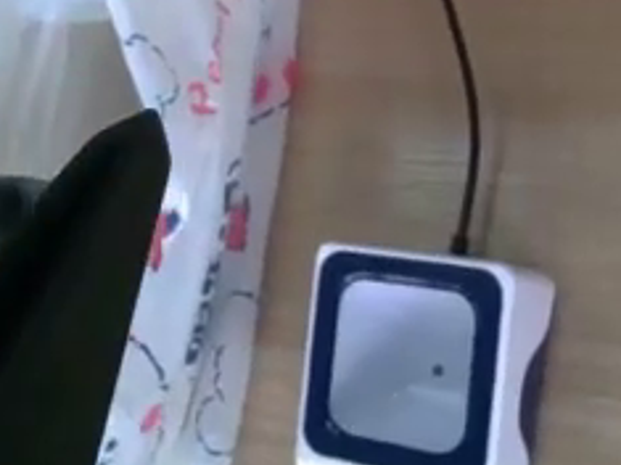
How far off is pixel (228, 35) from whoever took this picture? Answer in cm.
Roughly 44.3 cm

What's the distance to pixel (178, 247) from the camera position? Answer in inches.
Roughly 16.3 in

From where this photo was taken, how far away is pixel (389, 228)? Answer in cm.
Roughly 44.8 cm

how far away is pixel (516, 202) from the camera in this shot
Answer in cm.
Roughly 41.9 cm

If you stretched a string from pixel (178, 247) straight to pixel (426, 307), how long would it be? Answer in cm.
Roughly 12.3 cm

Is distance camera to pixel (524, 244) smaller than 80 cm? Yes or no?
Yes

